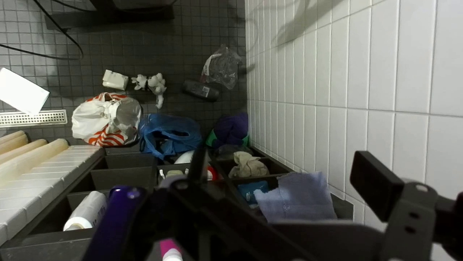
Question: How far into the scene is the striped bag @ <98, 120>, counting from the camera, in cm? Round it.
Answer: Roughly 124 cm from the viewpoint.

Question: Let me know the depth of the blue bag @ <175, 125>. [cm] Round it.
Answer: It's 129 cm away.

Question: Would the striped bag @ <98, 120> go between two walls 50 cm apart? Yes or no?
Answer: Yes

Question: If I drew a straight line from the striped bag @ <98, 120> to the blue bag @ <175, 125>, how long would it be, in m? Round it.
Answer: It's about 0.35 m.

